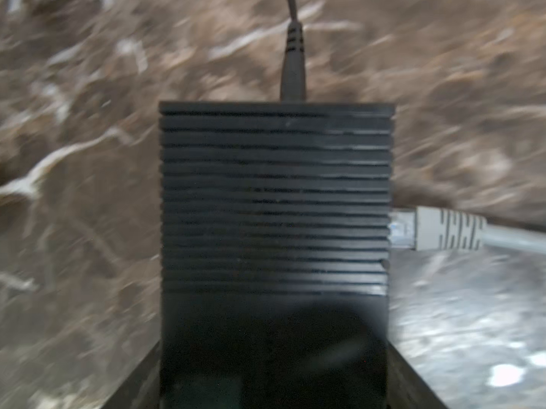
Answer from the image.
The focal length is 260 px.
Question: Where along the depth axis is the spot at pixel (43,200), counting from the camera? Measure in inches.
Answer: 4.9 inches

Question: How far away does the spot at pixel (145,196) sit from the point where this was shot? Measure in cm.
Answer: 11.4 centimeters

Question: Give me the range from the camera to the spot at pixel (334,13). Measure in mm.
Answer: 97 millimeters

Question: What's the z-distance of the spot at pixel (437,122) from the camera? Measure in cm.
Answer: 9.2 centimeters

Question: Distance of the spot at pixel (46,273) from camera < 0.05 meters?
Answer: No

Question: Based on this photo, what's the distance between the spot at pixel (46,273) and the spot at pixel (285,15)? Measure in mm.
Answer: 156 millimeters

